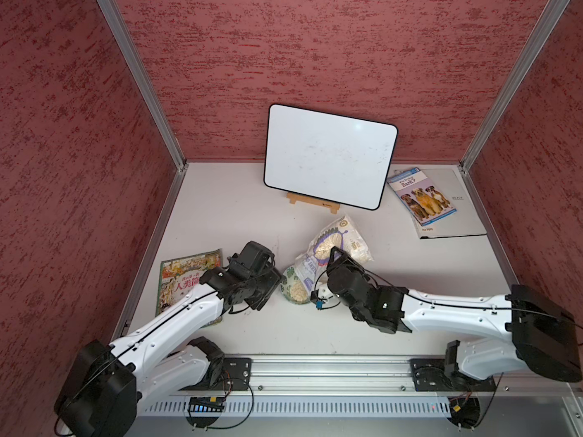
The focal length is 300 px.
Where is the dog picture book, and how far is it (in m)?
(428, 205), 1.075 m
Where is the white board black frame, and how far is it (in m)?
(346, 160), 0.983 m
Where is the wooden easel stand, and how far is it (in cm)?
(333, 207), 105.7 cm
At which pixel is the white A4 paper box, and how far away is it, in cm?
(466, 218), 107.8 cm
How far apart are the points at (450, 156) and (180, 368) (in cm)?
118.1
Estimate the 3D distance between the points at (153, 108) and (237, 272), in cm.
73.9
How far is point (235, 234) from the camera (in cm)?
102.2
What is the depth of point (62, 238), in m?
0.675
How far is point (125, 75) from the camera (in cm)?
91.0
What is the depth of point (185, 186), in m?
1.158
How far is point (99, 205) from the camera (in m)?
0.794
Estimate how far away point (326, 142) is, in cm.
95.3
